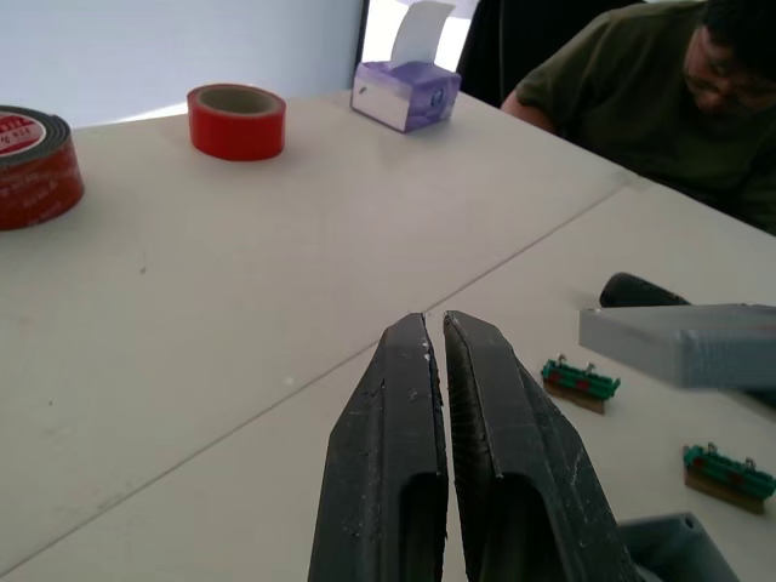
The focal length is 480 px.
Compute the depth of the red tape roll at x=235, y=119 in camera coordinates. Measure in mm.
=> 448
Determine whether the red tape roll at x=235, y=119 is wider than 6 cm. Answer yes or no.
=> Yes.
